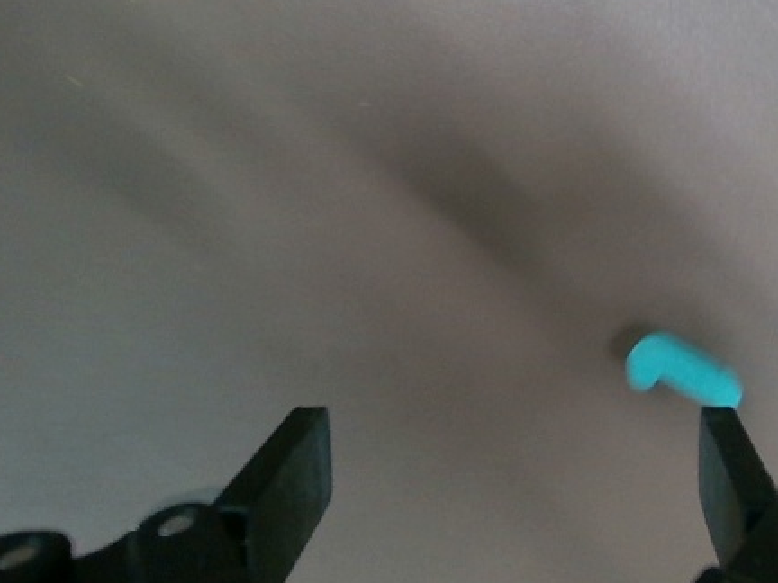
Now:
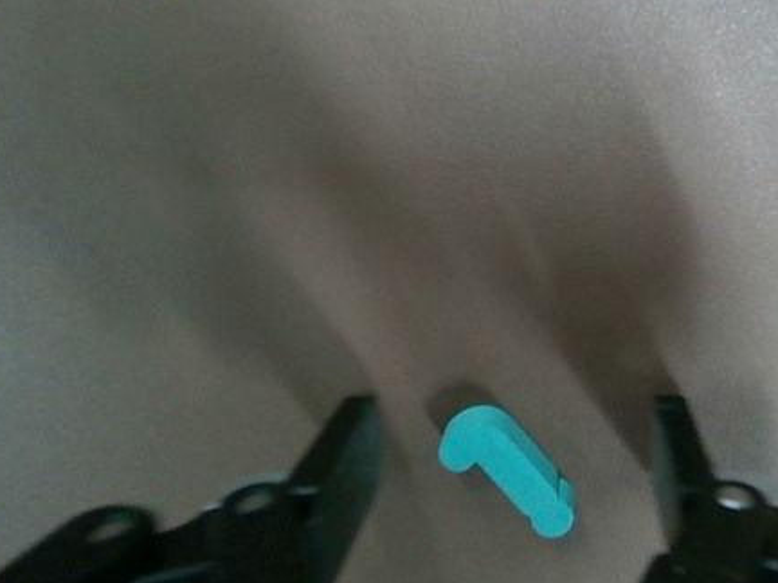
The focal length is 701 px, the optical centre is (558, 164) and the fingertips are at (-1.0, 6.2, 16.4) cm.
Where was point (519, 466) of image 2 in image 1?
[693, 371]
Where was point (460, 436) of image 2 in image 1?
[644, 361]
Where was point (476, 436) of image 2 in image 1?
[654, 358]
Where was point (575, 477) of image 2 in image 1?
[733, 360]
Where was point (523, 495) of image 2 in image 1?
[701, 388]
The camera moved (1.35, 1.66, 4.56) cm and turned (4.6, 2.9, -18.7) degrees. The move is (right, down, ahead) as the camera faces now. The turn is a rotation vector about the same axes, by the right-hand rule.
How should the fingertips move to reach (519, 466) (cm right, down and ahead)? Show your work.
Same point in image 1: (693, 371)
Lens distortion: small
Corrected for the turn = (693, 371) rotated by (-4.6, -2.9, 18.7) degrees = (576, 459)
Parallax in x = 576 − 519 = 57 px
Pixels from centre = 576 − 558 = 18 px
Depth = (focal length × move right − pixels from centre × move ahead) / parallax = (701 × 1.35 − 18 × 4.56) / 57 = (946.35 − 82.08) / 57 = 864.27 / 57 = 15.2 cm
Right of the camera = (x − centre x) × depth / focal length = (519 − 558) × 15.2 / 701 = -0.8 cm
Down from the camera = (y − centre y) × depth / focal length = (466 − 164) × 15.2 / 701 = 6.5 cm
From the fingertips = (right, down, depth) − fingertips = (-0.8, 6.5, 15.2) − (-1.0, 6.2, 16.4) = (0.2, 0.3, -1.2) cm
Would the fingertips close on that exact spot? yes
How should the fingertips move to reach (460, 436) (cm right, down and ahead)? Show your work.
Same point in image 1: (644, 361)
Lens distortion: small
Corrected for the turn = (644, 361) rotated by (-4.6, -2.9, 18.7) degrees = (532, 434)
Parallax in x = 532 − 460 = 72 px
Pixels from centre = 532 − 558 = -26 px
Depth = (focal length × move right − pixels from centre × move ahead) / parallax = (701 × 1.35 − (-26) × 4.56) / 72 = (946.35 − (-118.56)) / 72 = 1064.91 / 72 = 14.8 cm
Right of the camera = (x − centre x) × depth / focal length = (460 − 558) × 14.8 / 701 = -2.1 cm
Down from the camera = (y − centre y) × depth / focal length = (436 − 164) × 14.8 / 701 = 5.7 cm
From the fingertips = (right, down, depth) − fingertips = (-2.1, 5.7, 14.8) − (-1.0, 6.2, 16.4) = (-1.1, -0.5, -1.6) cm
Would the fingertips close on that exact spot? yes
